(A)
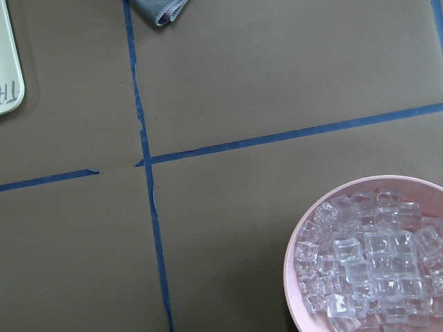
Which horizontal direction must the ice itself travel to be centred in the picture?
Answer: left
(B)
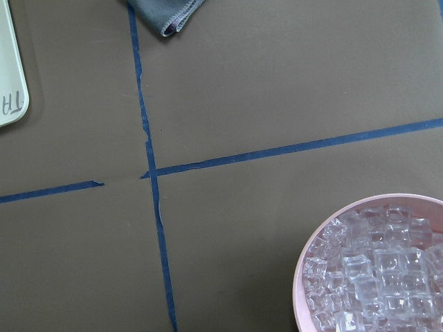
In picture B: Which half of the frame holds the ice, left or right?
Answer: right
